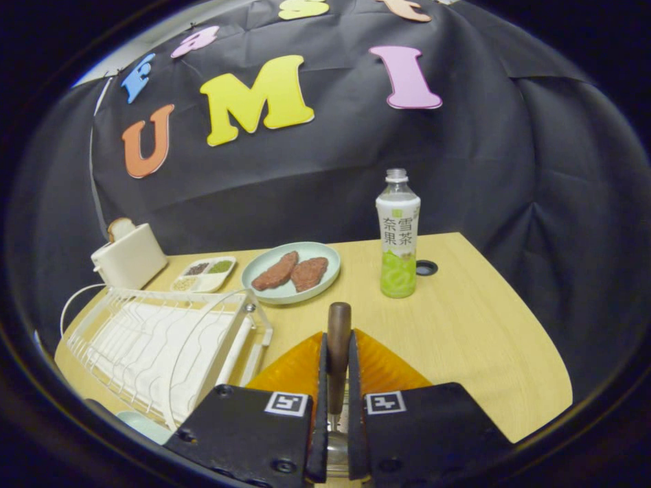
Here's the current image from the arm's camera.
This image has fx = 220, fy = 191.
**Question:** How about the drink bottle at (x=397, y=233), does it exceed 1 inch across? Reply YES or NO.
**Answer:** YES

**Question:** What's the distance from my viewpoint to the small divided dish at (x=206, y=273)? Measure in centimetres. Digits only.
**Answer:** 45.8

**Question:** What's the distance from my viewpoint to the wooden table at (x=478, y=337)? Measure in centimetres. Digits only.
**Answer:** 22.9

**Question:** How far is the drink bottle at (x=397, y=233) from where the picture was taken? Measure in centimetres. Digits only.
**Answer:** 26.8

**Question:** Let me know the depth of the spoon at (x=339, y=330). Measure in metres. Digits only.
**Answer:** 0.125

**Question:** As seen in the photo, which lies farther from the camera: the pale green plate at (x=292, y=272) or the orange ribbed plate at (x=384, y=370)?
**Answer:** pale green plate

